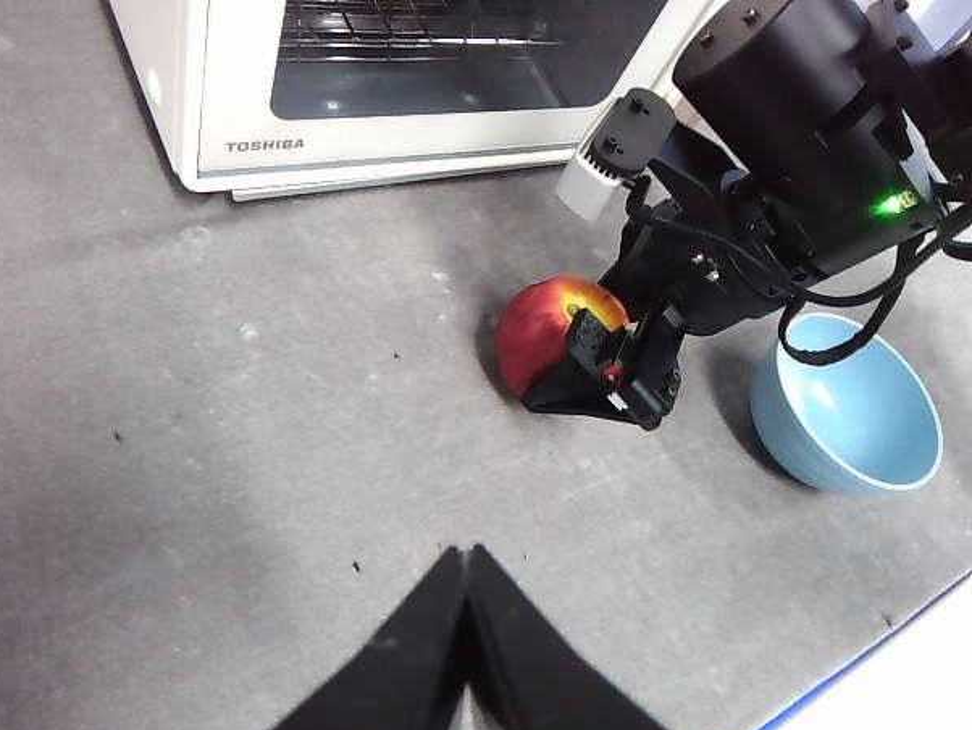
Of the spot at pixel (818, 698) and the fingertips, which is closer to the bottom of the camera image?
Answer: the spot at pixel (818, 698)
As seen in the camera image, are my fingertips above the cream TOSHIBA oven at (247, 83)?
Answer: no
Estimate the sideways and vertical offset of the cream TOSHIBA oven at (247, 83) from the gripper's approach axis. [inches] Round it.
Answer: 4in left, 3in up
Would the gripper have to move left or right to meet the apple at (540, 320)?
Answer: right
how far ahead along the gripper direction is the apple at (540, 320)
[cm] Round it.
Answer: 27cm
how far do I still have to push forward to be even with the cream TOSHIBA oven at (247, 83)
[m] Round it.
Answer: 0.26m
